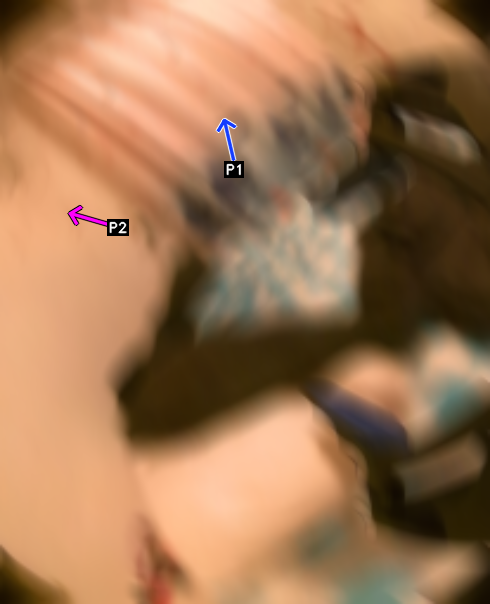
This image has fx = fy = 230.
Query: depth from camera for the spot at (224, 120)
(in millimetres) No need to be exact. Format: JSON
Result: {"value_mm": 864}
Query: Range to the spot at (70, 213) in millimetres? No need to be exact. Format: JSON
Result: {"value_mm": 857}
